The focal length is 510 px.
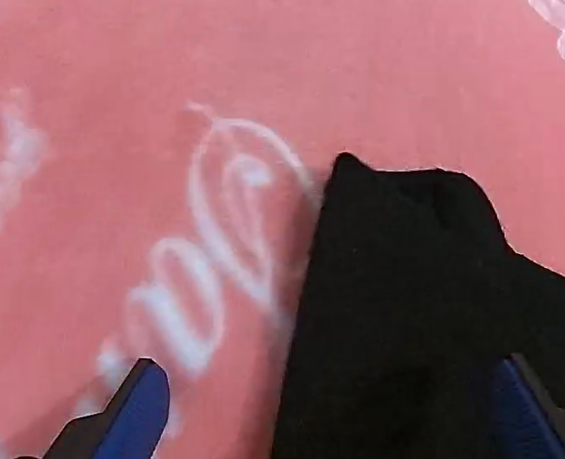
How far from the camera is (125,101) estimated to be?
0.465 feet

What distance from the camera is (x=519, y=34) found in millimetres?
347

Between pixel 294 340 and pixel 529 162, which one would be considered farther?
pixel 529 162

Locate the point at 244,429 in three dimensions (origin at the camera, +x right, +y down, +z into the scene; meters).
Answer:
(-0.010, 0.049, 0.120)

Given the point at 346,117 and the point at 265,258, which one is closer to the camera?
the point at 265,258

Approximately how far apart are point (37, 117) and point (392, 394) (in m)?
0.120

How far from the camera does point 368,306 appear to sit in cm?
14.4

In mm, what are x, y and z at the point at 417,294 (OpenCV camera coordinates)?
(39, 19, 149)

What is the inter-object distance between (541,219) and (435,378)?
0.462 feet

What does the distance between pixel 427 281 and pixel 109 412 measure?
100 millimetres

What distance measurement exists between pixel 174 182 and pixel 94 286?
0.037 meters

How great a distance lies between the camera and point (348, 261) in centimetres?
15.0

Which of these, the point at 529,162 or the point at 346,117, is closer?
the point at 346,117

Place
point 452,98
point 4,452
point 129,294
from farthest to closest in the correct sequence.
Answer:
1. point 452,98
2. point 129,294
3. point 4,452

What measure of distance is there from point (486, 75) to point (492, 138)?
2.11 inches

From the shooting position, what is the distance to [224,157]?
0.489 ft

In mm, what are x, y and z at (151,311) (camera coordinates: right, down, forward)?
(-32, 20, 121)

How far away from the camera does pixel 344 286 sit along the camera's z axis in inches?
5.73

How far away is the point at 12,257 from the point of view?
109mm

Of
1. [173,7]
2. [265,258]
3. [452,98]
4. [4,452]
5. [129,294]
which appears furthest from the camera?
[452,98]

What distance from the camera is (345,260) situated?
0.491 ft

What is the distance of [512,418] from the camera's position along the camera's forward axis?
99mm

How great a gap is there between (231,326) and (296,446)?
3.4 centimetres
